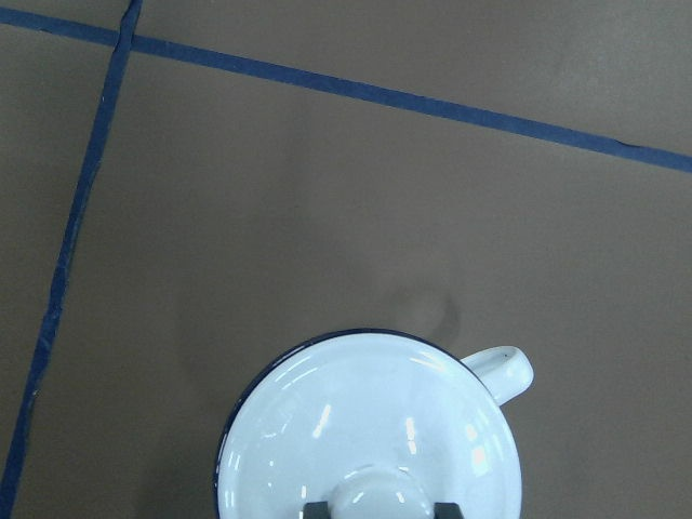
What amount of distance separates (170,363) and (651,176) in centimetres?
29.4

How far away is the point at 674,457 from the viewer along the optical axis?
28.1 cm

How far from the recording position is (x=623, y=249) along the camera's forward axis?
0.941 ft

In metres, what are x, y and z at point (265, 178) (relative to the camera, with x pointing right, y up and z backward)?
(-0.046, 0.047, -0.286)

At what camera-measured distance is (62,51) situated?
288 millimetres

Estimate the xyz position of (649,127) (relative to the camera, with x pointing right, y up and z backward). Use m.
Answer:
(0.176, 0.079, -0.291)

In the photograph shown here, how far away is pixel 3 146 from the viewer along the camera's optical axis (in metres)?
0.284

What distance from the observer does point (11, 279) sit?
281mm

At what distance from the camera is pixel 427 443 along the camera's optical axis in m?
0.174

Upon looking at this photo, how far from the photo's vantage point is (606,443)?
0.281 m

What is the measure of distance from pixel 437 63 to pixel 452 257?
113mm

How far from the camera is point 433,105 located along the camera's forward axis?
289 millimetres

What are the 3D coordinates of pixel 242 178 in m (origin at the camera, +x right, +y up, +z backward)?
(-0.059, 0.047, -0.286)

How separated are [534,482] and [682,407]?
0.311 ft

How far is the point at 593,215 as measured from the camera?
0.288 meters

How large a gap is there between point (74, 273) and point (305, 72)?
0.173 m

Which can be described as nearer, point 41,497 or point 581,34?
point 41,497

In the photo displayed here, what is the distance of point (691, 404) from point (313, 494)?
0.235 metres

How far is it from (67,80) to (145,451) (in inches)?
8.43
